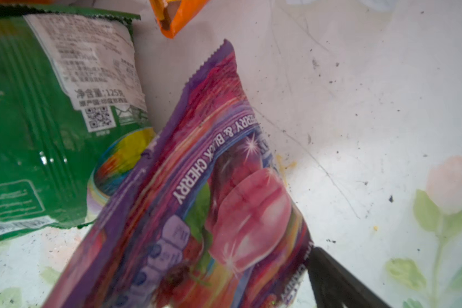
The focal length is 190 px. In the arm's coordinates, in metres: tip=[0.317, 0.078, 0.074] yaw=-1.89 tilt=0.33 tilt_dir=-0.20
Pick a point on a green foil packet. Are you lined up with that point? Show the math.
Green foil packet: at (28, 120)
Spot straight below the gripper: (218, 203)
Gap right in the image ≈ -0.071 m
Gap up in the image ≈ 0.065 m
Image right, in the arm's axes = (cos(yaw), sin(yaw)) = (cos(-1.89), sin(-1.89)) = (-0.314, -0.949)
Image up, in the arm's axes = (-sin(yaw), cos(yaw)) = (0.949, -0.314)
Move = gap right * image right + gap up * image up = -0.071 * (-0.314, -0.949) + 0.065 * (0.949, -0.314) = (0.084, 0.047) m
New position = tip + move = (0.317, 0.078) + (0.084, 0.047) = (0.401, 0.125) m
Length of the move = sqrt(0.084^2 + 0.047^2) = 0.096 m
Lined up (within 0.02 m)? 0.096 >= 0.02, so no
